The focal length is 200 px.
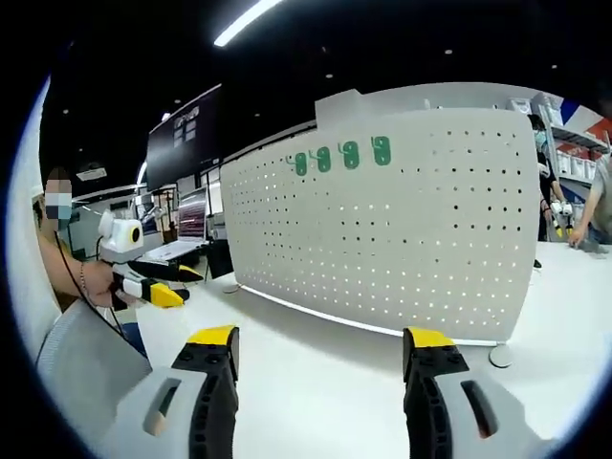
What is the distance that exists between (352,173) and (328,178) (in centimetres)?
4.5

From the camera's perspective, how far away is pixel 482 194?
20.2cm

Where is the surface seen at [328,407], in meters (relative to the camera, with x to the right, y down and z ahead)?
(0.014, 0.223, 0.190)

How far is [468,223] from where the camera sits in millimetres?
223

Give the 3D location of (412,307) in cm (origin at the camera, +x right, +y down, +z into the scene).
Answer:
(15.8, 12.0, 29.5)

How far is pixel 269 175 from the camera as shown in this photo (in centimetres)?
41.6

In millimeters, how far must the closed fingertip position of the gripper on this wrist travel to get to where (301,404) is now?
186

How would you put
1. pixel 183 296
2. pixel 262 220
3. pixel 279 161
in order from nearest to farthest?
pixel 279 161 < pixel 262 220 < pixel 183 296

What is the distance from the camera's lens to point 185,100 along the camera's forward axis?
1.89 meters

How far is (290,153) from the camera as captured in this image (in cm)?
37.0

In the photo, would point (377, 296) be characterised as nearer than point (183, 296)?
Yes

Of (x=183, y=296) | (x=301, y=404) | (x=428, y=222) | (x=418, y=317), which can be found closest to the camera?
(x=301, y=404)

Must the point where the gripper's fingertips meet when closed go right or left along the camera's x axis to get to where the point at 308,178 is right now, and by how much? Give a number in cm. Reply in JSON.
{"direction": "left", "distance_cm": 2.8}

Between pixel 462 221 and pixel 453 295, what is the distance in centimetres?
11.4

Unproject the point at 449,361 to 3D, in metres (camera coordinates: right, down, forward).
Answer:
(0.058, 0.055, 0.061)

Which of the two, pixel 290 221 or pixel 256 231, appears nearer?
pixel 290 221

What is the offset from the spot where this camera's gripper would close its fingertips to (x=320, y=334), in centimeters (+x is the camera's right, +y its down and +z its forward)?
(-0.5, 13.5, 22.9)

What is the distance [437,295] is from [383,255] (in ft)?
0.36

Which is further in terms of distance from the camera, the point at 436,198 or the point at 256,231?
the point at 256,231

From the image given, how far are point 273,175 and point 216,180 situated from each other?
5871mm

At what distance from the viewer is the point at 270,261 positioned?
1.557 feet

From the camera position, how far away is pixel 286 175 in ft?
1.27

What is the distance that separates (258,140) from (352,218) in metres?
4.57

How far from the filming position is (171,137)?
68.9cm

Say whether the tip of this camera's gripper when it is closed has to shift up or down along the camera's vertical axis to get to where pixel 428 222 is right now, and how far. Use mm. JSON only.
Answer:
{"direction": "up", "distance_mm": 73}

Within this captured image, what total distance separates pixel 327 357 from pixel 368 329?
10.3cm

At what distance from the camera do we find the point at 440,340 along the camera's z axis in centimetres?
7.9
